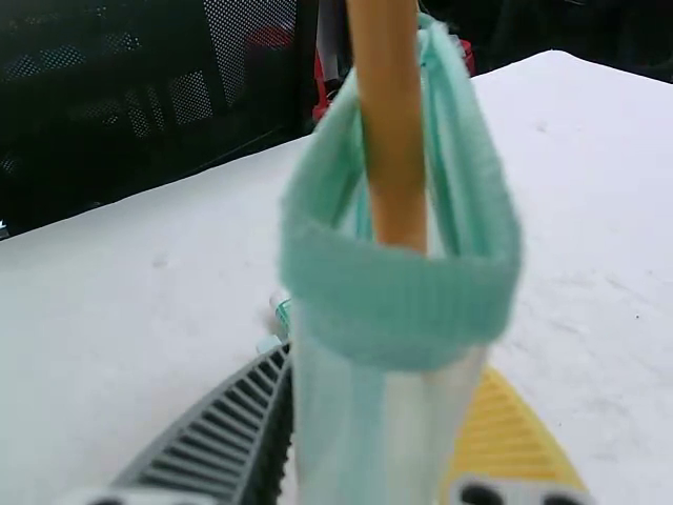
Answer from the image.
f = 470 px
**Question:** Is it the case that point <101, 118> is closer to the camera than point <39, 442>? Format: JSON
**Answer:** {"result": false}

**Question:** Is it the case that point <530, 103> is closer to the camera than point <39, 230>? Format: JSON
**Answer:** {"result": false}

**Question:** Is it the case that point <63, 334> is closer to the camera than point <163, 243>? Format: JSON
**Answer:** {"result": true}

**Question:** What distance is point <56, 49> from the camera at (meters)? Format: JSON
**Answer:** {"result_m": 0.494}

